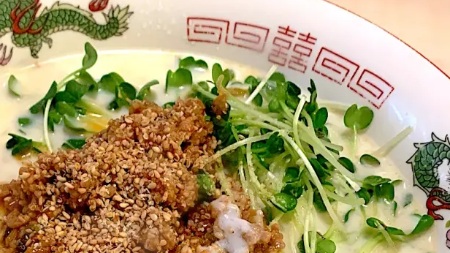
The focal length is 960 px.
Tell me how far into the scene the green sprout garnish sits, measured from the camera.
~28.1 centimeters
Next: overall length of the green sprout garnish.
~11.5 centimeters
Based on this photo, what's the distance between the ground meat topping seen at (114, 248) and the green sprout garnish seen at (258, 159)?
~5.7 centimeters
